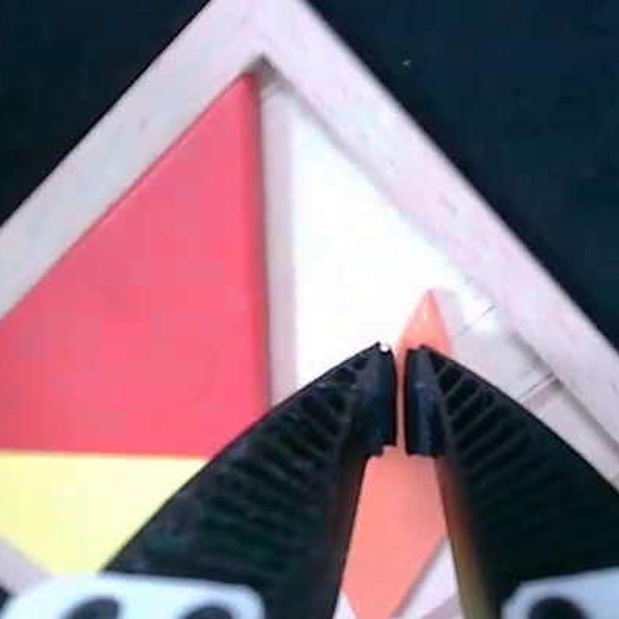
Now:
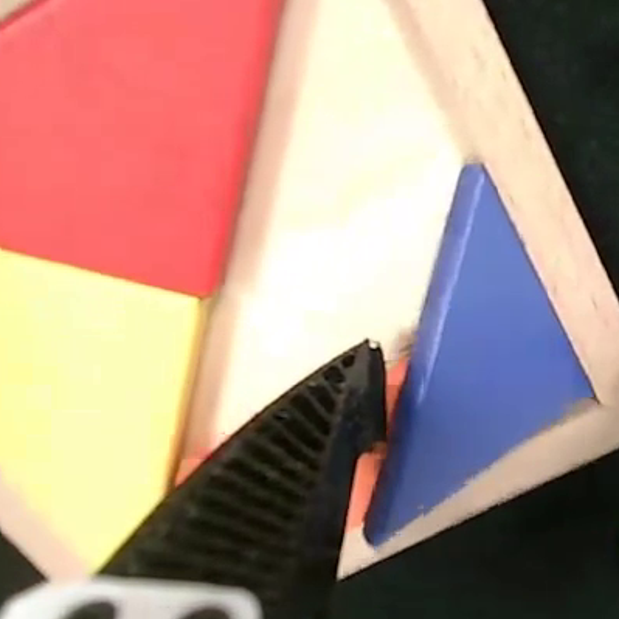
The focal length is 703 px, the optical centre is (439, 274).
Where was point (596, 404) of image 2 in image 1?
out of view
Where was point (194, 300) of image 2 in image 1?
hidden
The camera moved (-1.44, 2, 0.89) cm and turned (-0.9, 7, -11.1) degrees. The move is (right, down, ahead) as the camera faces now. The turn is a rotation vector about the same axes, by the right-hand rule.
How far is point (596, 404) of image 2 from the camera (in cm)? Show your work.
Match in image 1: out of view, so can't triangulate
Depth by eye ≈ 13.4 cm
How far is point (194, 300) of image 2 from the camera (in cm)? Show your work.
Match in image 1: hidden, so can't triangulate
Depth by eye ≈ 12.0 cm
